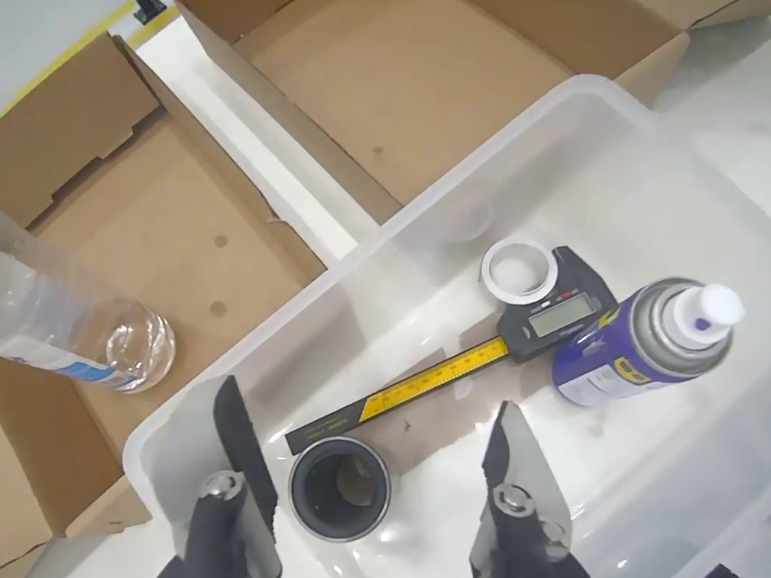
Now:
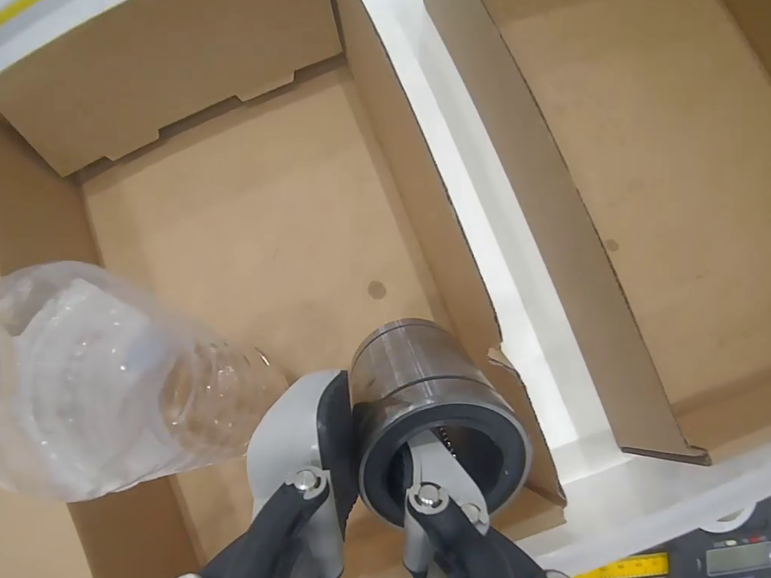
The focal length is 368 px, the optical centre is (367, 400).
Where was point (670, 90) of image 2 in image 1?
[390, 41]
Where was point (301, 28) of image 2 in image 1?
[124, 98]
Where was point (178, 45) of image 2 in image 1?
[46, 133]
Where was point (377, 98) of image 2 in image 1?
[180, 117]
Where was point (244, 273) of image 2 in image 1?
[128, 266]
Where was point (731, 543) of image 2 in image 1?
[547, 304]
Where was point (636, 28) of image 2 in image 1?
[355, 15]
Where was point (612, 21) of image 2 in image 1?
[338, 18]
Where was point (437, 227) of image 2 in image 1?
[230, 170]
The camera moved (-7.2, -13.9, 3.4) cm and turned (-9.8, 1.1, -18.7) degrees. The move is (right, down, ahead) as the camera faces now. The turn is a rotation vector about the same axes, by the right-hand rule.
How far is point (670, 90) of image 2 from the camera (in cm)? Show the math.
In image 1: (390, 41)
Lens distortion: too large to triangulate
Estimated depth ≈ 21.2 cm
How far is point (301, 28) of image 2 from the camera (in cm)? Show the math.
In image 1: (124, 98)
Lens distortion: too large to triangulate
Estimated depth ≈ 19.9 cm
